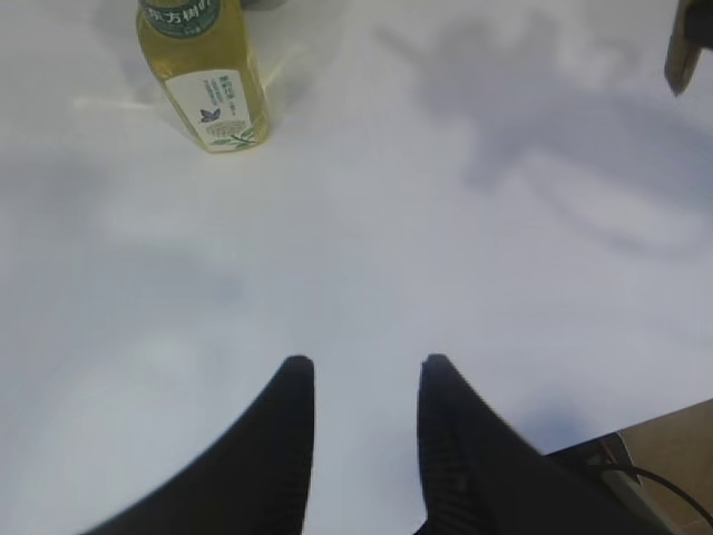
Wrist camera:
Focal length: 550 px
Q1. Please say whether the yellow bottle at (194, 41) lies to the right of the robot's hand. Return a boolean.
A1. False

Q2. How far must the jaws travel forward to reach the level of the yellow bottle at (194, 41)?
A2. About 8.9 in

